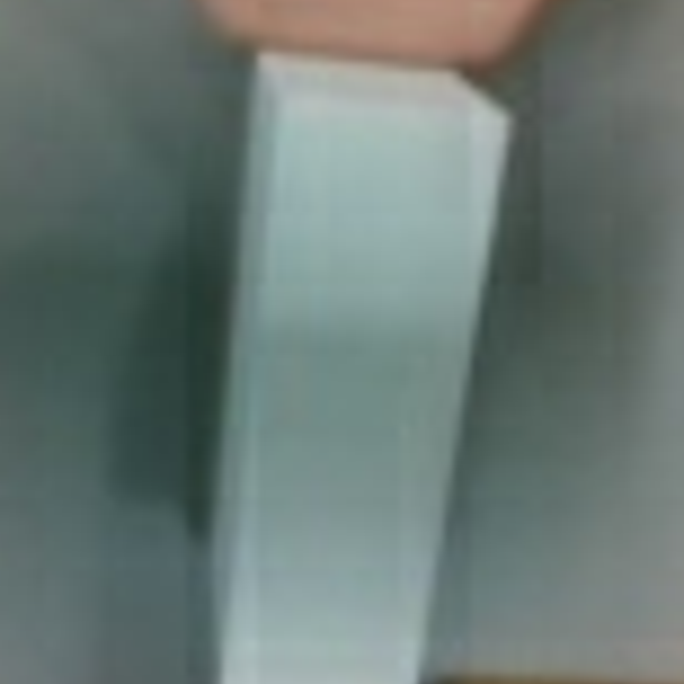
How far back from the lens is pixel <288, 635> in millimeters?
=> Relative to the camera, pixel <288, 635> sits at a depth of 127mm.
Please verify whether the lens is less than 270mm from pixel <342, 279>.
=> Yes
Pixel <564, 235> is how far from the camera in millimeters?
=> From the viewpoint of this photo, pixel <564, 235> is 161mm away.
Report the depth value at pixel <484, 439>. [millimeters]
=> The range from the camera to pixel <484, 439> is 168mm.
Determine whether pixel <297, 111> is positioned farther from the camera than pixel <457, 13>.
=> No
